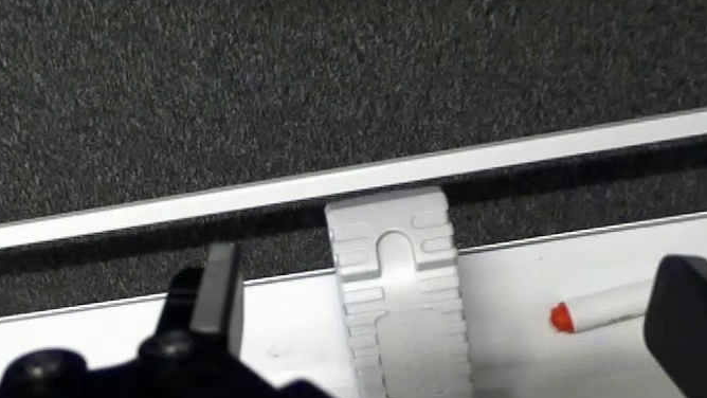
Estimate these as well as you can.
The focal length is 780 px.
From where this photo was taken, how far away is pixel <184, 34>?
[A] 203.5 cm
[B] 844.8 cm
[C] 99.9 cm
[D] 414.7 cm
C
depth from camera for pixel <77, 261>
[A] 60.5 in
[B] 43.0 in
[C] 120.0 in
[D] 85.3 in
B
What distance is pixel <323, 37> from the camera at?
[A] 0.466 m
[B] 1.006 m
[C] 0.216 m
B
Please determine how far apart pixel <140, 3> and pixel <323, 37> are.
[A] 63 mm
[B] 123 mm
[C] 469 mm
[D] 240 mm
D
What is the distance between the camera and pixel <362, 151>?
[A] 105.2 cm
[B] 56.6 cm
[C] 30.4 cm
A
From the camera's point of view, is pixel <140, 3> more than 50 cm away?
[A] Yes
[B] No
A
